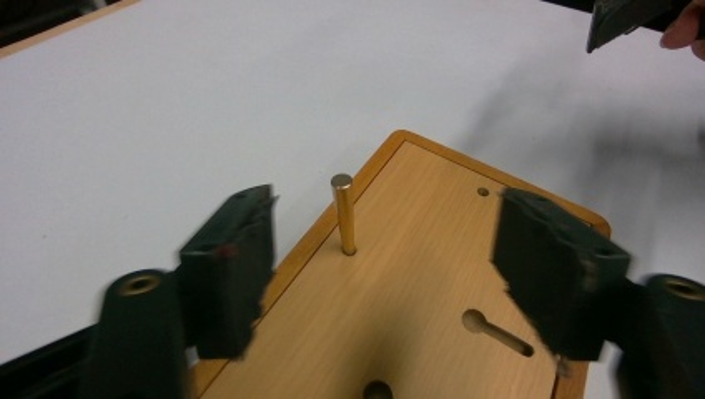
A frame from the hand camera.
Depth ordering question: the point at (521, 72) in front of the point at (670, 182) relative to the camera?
No.
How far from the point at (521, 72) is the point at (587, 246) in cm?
About 26.6 centimetres.
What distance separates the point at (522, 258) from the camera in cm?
About 8.8 centimetres.
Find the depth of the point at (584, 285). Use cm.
About 6.9 centimetres.
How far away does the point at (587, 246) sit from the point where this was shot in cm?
About 7.1 centimetres.
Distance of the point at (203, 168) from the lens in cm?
About 20.8 centimetres.
